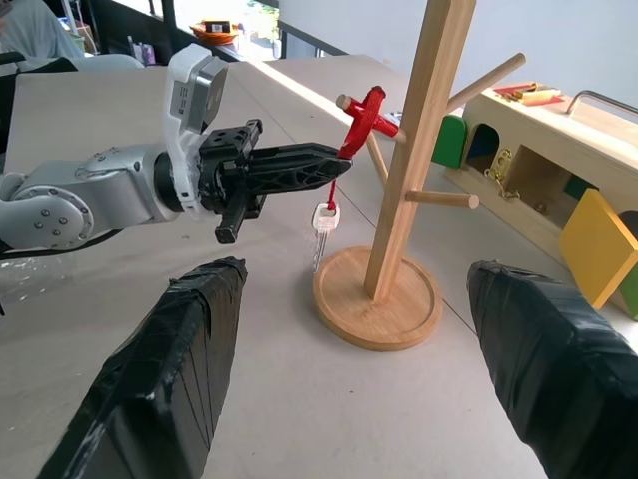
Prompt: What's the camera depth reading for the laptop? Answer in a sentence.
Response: I can't see the laptop here.

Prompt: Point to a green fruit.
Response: I don't see a green fruit.

